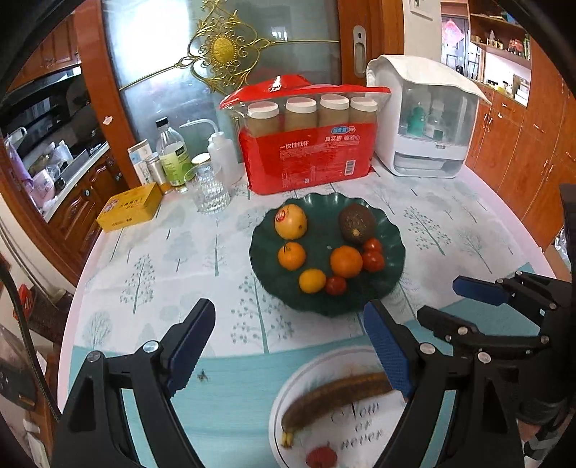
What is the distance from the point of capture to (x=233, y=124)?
1.747 feet

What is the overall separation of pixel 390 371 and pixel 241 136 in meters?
0.40

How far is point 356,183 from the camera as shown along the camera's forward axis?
0.47 meters

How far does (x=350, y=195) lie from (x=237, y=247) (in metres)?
0.25

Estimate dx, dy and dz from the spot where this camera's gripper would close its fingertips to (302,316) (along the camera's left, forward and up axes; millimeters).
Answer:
(-21, 154, -62)

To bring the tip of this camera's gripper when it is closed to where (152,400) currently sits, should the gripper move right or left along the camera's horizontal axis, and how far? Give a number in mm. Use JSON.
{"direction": "left", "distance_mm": 41}

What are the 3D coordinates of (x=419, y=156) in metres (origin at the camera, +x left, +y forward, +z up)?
(-0.305, 0.412, 0.200)

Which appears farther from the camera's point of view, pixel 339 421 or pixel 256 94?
pixel 256 94

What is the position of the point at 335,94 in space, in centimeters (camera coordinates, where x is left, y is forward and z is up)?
(-9.0, 33.4, 27.6)

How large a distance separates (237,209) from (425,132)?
1.525 ft

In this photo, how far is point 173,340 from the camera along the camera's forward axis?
0.249ft

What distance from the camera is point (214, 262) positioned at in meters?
0.36

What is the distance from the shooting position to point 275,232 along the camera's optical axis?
37.1 cm

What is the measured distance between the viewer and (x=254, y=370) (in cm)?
24.1

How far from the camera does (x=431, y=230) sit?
360mm

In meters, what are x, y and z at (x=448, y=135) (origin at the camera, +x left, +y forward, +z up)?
(-0.385, 0.376, 0.258)

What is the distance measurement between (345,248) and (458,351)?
0.22 m

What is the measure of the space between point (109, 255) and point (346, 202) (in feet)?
1.76

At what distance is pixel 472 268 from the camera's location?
0.962ft

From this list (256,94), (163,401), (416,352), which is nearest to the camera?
(163,401)

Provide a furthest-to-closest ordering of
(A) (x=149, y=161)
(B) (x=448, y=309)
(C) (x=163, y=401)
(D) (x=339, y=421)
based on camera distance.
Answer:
(A) (x=149, y=161) > (B) (x=448, y=309) > (D) (x=339, y=421) > (C) (x=163, y=401)

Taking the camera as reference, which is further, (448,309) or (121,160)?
(121,160)

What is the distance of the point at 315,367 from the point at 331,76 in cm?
65.5

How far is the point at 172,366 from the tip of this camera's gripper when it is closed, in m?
0.08

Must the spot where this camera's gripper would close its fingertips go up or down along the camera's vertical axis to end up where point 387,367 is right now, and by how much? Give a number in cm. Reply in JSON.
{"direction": "down", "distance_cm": 1.9}

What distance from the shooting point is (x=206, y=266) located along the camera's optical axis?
1.161ft

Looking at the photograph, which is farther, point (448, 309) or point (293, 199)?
point (293, 199)
